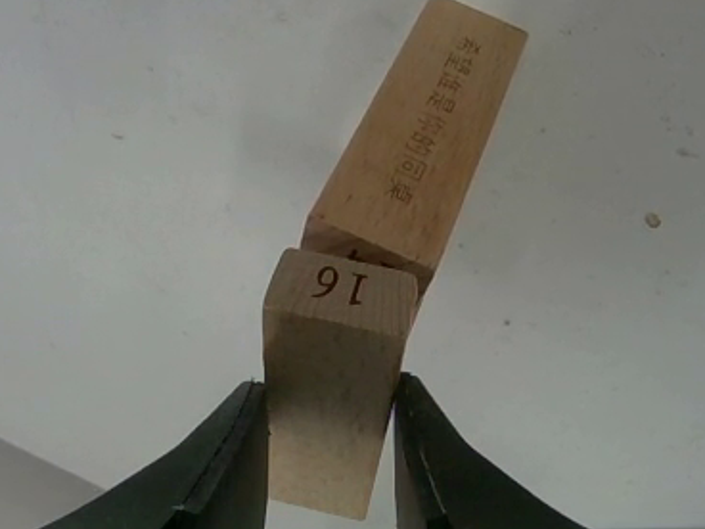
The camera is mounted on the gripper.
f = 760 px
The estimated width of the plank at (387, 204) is 0.024 meters.
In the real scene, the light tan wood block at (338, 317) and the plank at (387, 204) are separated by 0.025 meters, point to point.
